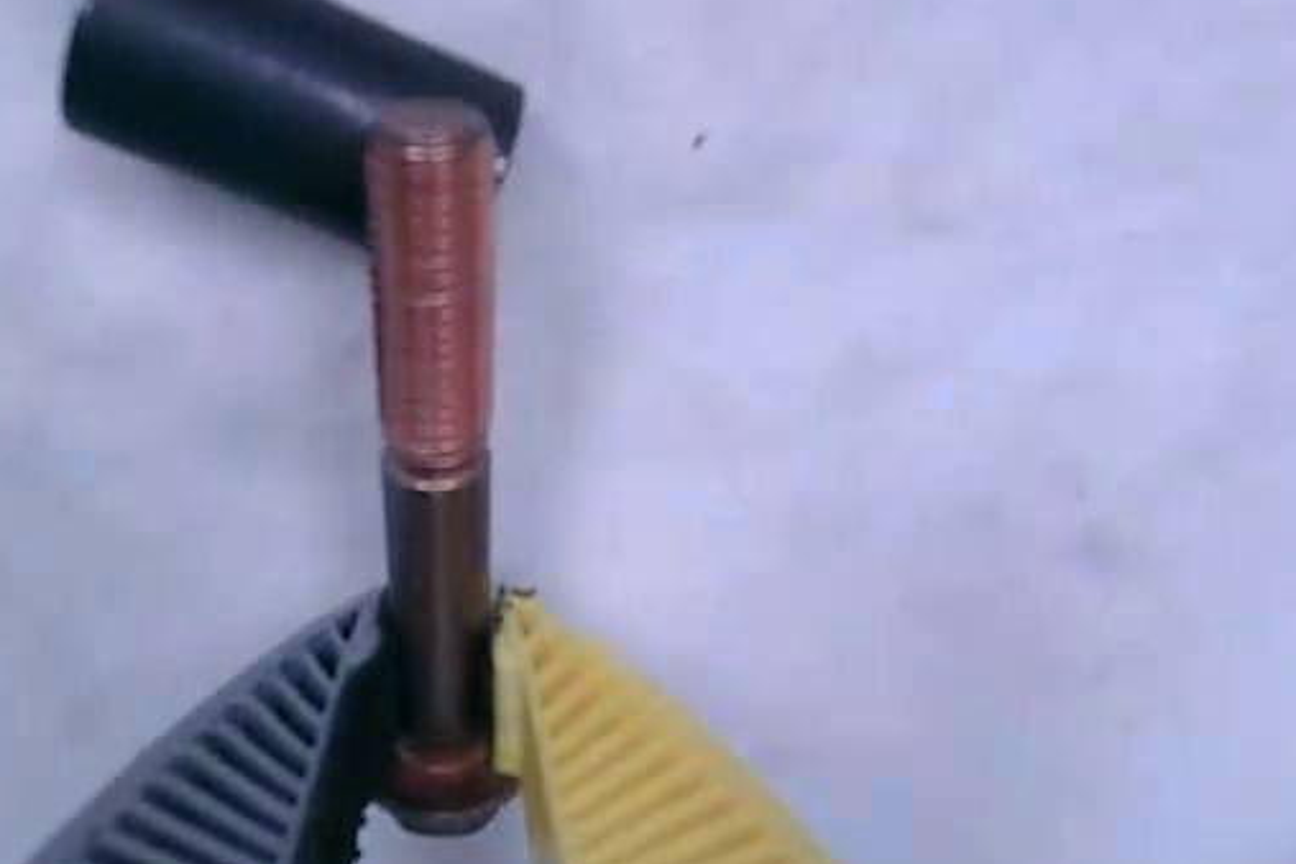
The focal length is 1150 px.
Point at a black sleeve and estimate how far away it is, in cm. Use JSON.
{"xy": [239, 65], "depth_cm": 9.5}
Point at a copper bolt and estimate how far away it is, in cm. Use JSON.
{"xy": [430, 348], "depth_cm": 9.8}
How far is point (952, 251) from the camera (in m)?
0.118
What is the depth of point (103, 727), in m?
0.138
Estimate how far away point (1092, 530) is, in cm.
13.2
